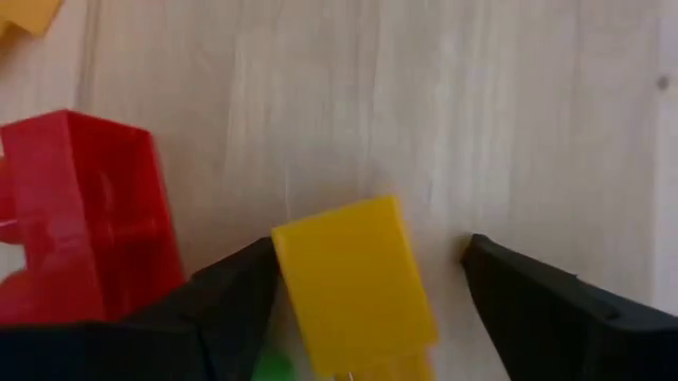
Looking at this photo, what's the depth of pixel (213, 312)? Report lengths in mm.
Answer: Approximately 65 mm
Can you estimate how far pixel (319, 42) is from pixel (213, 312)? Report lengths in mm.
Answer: Approximately 86 mm
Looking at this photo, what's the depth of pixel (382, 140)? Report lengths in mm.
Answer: Approximately 109 mm
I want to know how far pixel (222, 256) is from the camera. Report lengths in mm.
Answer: Approximately 107 mm
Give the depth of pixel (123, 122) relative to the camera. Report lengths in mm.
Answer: Approximately 109 mm
